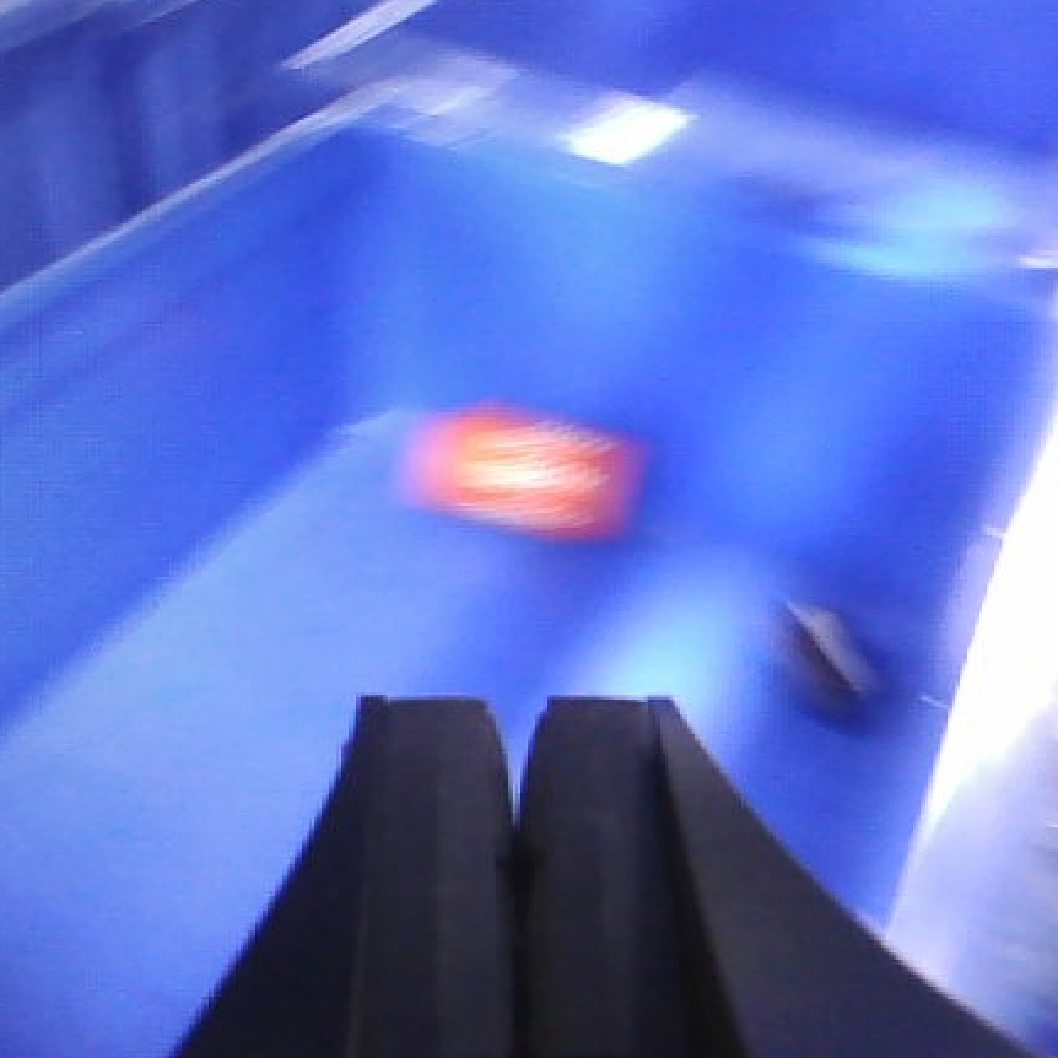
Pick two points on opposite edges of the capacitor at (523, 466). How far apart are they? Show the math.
Actual span ≈ 5.3 cm
Opposite edges: (508, 528), (536, 416)
Span in the image = √((536 − 508)² + (528 − 416)²) = 115 px
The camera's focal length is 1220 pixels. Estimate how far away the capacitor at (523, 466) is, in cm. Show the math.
Depth = focal length × actual span ÷ span in the image = 1220 × 5.3 ÷ 115 = 56.2 cm
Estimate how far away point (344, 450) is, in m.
0.591
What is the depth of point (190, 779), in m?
0.445
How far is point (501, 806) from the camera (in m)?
0.097
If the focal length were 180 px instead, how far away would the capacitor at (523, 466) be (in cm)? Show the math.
Depth = focal length × actual span ÷ span in the image = 180 × 5.3 ÷ 115 = 8.3 cm
